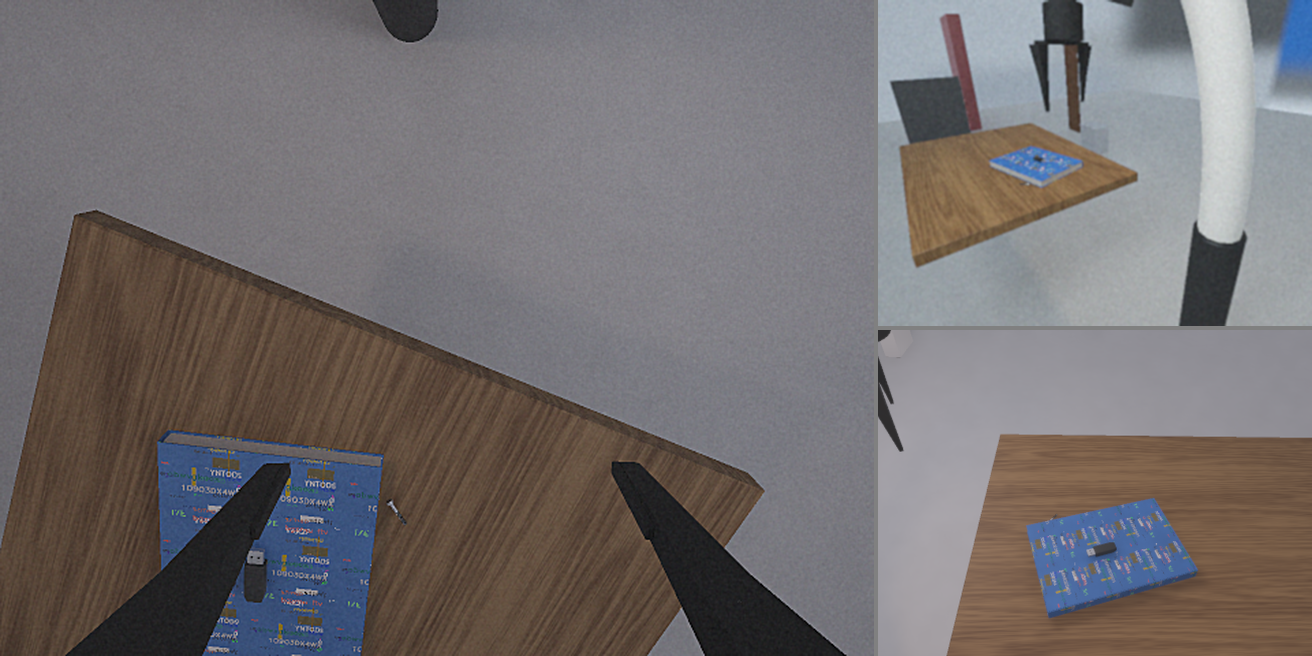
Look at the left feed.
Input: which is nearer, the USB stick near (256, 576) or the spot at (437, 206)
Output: USB stick near (256, 576)
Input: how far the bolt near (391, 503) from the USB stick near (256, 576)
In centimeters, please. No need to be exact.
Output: 12
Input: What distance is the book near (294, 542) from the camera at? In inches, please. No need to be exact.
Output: 17
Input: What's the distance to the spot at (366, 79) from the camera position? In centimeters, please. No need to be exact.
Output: 92
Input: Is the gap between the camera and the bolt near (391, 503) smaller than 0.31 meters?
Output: nope
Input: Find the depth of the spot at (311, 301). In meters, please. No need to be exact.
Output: 0.42
